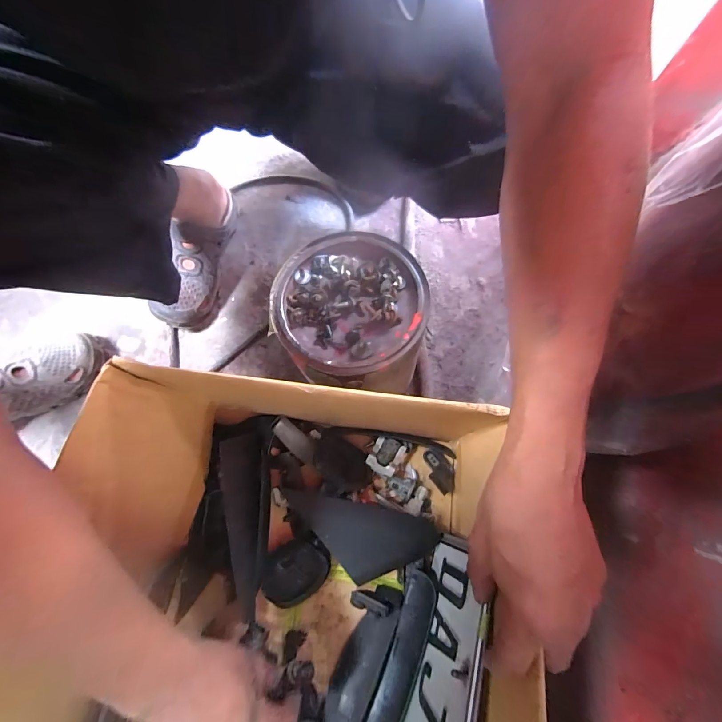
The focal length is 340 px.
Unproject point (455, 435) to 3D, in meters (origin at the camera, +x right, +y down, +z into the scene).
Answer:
(0.108, 0.084, 0.385)

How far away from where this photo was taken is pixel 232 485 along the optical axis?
1.257ft

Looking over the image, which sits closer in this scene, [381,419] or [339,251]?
[339,251]

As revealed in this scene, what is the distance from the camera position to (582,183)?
198 mm

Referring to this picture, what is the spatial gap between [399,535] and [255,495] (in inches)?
6.82

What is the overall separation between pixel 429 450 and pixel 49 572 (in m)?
0.365

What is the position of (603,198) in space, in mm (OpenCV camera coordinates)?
(141, -94, 196)

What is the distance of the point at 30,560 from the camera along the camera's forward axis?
0.197 m

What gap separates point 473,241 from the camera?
584 millimetres

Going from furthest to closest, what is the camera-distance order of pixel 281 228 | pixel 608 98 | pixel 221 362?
pixel 281 228 → pixel 221 362 → pixel 608 98

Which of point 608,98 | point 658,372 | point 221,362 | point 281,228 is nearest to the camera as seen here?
point 608,98

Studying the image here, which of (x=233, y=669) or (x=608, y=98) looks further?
(x=233, y=669)

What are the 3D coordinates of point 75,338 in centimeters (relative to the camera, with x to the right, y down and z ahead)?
(-43.2, -3.5, 51.2)

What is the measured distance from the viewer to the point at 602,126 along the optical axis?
18.9 centimetres

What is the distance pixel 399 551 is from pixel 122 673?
26.0cm

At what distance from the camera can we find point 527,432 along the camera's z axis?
0.715 ft

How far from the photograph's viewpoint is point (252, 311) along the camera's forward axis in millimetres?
539

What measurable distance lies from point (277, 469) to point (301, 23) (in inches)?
18.34

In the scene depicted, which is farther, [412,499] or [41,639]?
[412,499]

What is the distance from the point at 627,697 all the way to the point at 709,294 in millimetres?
372

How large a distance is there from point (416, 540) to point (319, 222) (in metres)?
0.523

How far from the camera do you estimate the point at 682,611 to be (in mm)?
299

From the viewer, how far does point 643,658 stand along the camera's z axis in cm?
31.5
